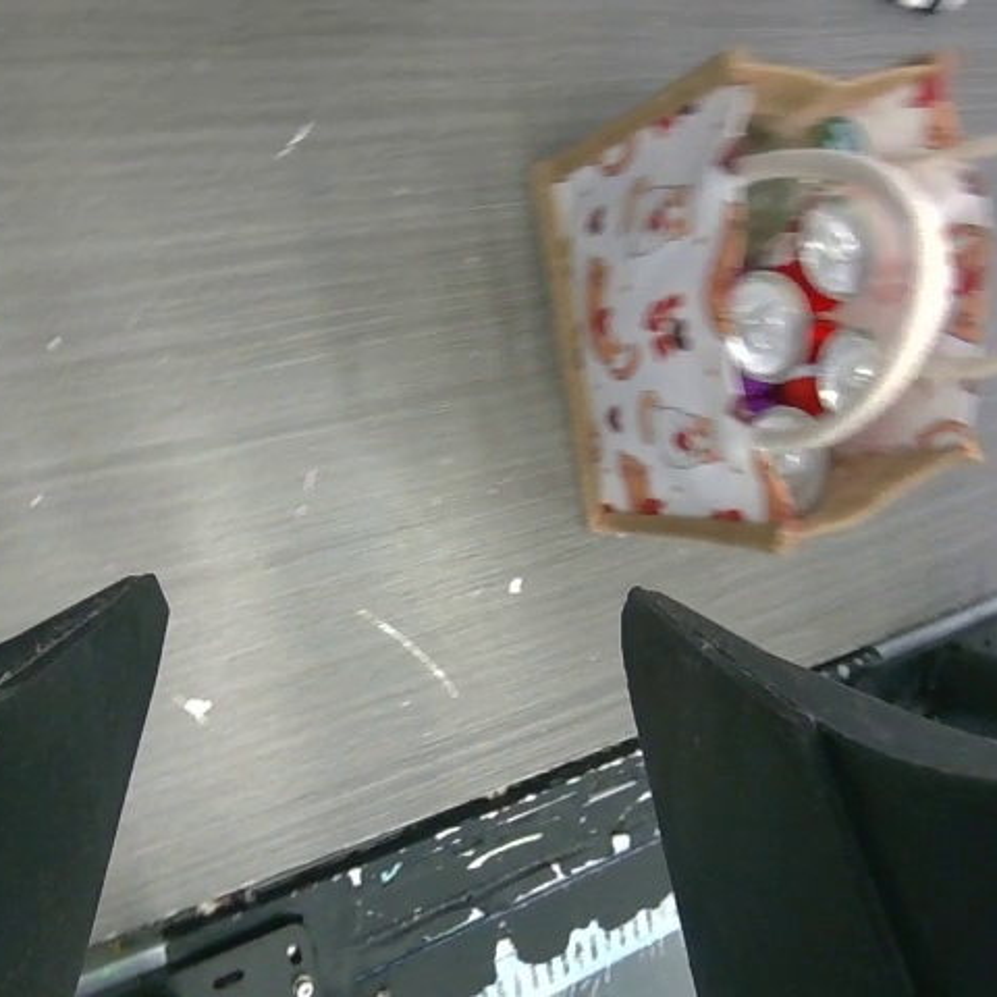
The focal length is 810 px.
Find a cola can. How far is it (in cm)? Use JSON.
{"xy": [765, 306], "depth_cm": 39.0}
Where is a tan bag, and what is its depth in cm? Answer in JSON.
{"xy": [674, 466], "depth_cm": 41.9}
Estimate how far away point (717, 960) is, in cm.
10.5
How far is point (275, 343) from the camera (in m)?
0.42
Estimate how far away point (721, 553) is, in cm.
53.6
